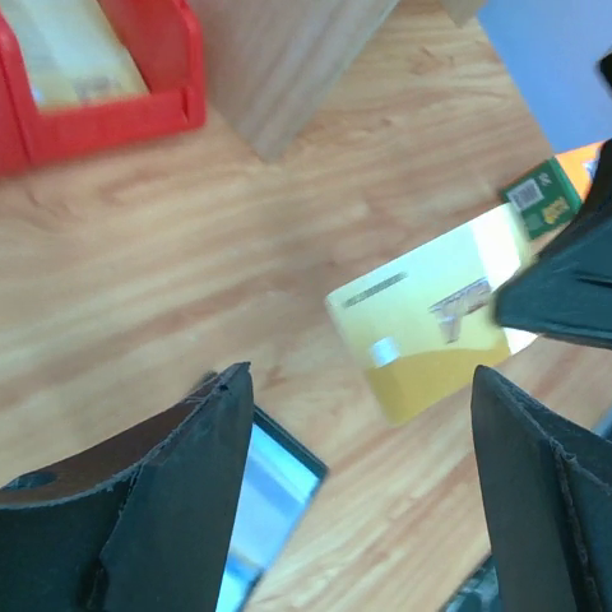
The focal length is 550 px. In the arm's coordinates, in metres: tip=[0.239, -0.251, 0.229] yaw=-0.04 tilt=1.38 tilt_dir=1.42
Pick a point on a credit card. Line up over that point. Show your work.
Credit card: pixel (409, 313)
Where the gripper would land: (161, 484)
Offset right in the image ≈ 0.033 m
Offset up in the image ≈ 0.038 m
Image right, in the arm's axes = (cos(yaw), sin(yaw)) = (cos(-0.04), sin(-0.04)) = (0.999, -0.040)
Image up, in the arm's axes = (-sin(yaw), cos(yaw)) = (0.040, 0.999)
Move = offset right × image right + offset up × image up = 0.033 × (0.999, -0.040) + 0.038 × (0.040, 0.999) = (0.034, 0.037) m
Target = tip + move = (0.239, -0.251) + (0.034, 0.037) = (0.273, -0.214) m
Distance to move = √(0.034² + 0.037²) = 0.050 m
Already lined up (within 0.02 m)? 0.050 ≥ 0.02, so no
